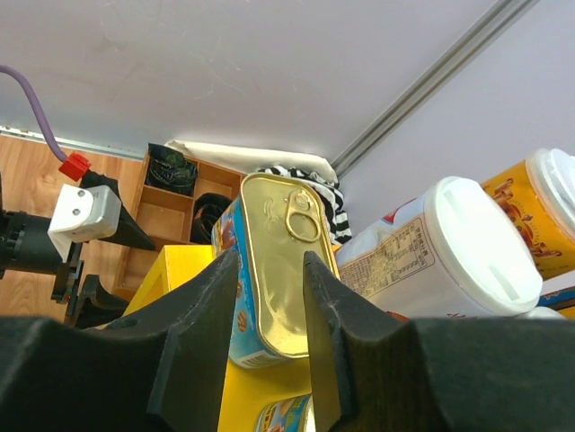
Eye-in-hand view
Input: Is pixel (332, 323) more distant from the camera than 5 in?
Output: No
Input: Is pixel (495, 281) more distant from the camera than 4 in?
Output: Yes
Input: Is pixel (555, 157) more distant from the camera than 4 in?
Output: Yes
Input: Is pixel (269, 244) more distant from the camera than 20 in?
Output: No
